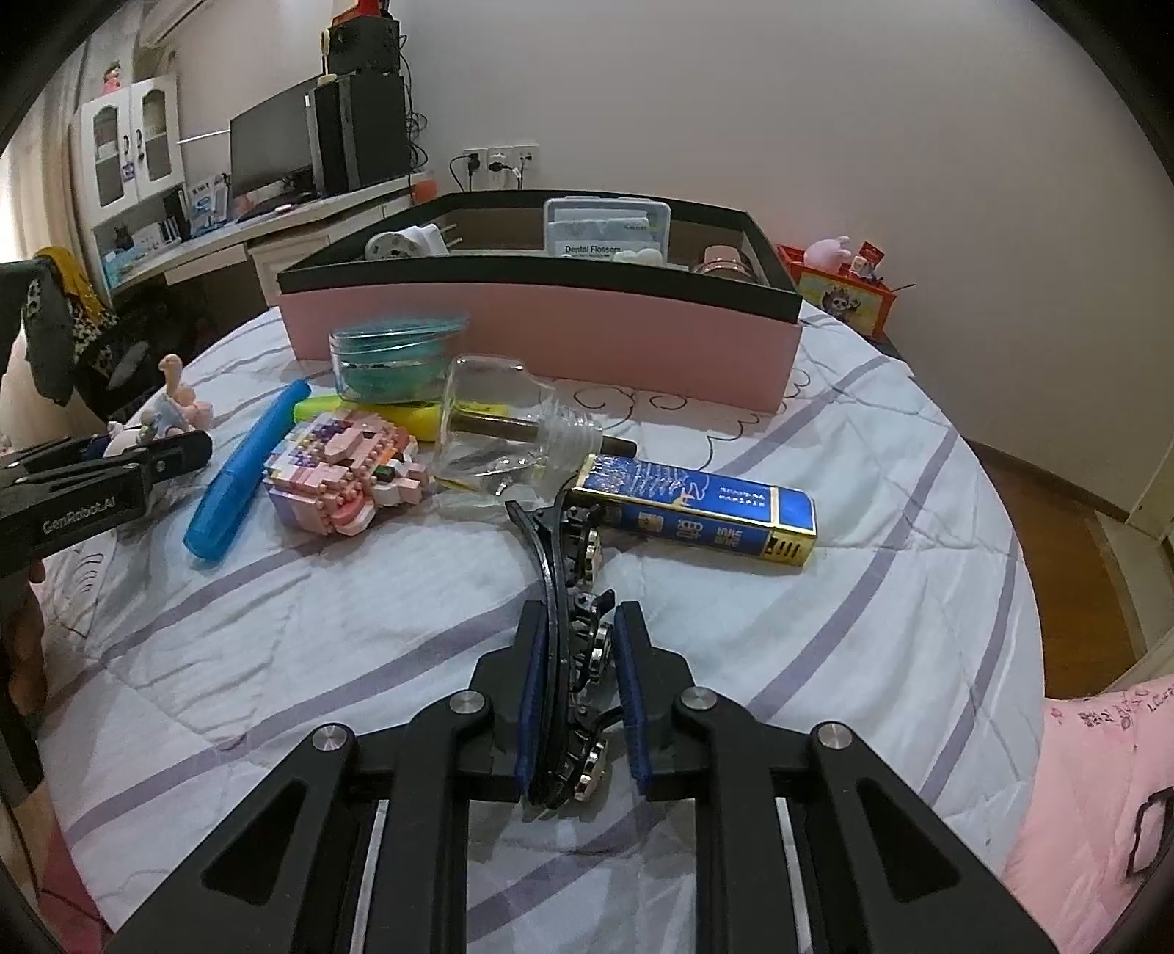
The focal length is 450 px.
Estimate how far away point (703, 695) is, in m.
0.075
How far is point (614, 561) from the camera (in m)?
0.136
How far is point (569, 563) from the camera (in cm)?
12.9
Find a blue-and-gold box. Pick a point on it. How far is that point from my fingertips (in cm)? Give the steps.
Where the fingertips would meet: at (581, 628), depth ~ 12.9 cm
Blue-and-gold box: at (715, 511), depth ~ 13.2 cm
Forward = object depth - fingertip depth = 13.2 - 12.9 = 0.3 cm
Right of the fingertips ~ 4.0 cm
Down from the fingertips ~ -3.4 cm
Straight-line distance = sqrt(forward**2 + right**2 + down**2) = sqrt(0.3**2 + 4.0**2 + (-3.4)**2) = 5.3 cm
